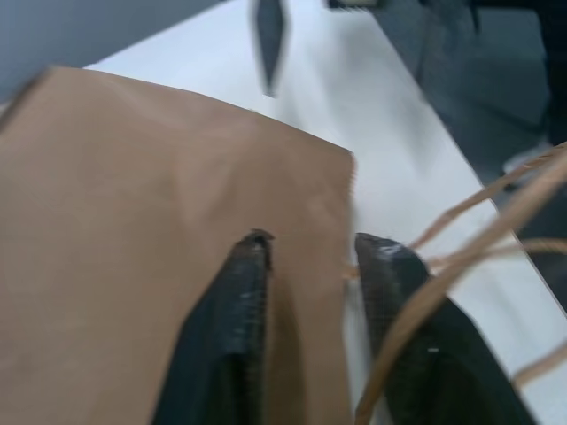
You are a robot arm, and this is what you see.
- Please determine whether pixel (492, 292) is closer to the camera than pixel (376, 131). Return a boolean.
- true
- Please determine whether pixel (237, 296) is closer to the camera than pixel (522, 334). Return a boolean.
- true
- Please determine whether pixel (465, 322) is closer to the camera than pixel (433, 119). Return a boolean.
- true
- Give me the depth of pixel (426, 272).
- ~0.075 meters
